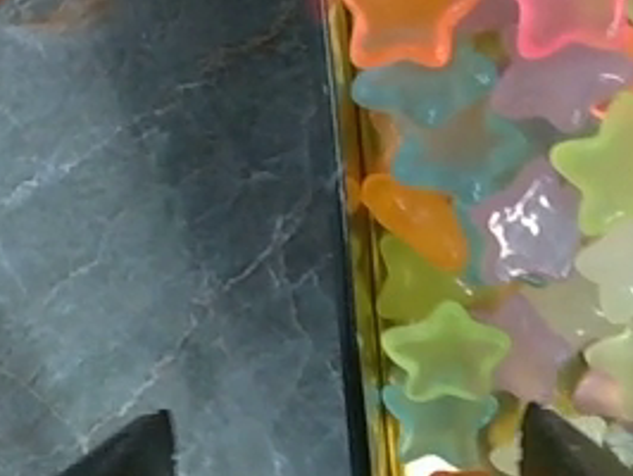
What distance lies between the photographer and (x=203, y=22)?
0.169 meters

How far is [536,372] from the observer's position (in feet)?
0.530

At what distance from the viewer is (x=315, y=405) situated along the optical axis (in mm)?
184

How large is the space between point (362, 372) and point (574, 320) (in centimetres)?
3.7

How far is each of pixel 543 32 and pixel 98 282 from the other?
0.096m

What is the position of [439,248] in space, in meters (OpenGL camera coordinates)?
(0.020, -0.002, -0.153)

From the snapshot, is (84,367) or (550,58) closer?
(550,58)

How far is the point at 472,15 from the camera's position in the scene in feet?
0.456

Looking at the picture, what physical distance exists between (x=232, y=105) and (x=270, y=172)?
1.4cm

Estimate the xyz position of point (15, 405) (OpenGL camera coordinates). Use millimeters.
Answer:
(-62, -35, -193)

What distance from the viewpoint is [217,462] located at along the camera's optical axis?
7.48 inches

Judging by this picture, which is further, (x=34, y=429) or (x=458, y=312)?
(x=34, y=429)

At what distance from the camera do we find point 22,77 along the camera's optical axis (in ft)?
0.576

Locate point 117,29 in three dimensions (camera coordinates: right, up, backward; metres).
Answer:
(-0.035, 0.037, -0.171)

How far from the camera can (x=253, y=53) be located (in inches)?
6.64

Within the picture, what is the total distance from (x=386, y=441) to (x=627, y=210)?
6.0cm

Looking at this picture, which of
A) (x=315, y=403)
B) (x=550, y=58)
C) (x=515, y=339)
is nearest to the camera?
(x=550, y=58)

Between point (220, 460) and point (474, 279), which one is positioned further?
point (220, 460)

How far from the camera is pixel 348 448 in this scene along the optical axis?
184 mm

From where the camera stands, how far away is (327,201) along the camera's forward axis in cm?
17.3

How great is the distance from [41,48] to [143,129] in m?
0.023

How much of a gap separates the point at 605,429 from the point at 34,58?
123mm

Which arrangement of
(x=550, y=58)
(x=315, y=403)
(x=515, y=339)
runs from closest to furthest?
(x=550, y=58), (x=515, y=339), (x=315, y=403)
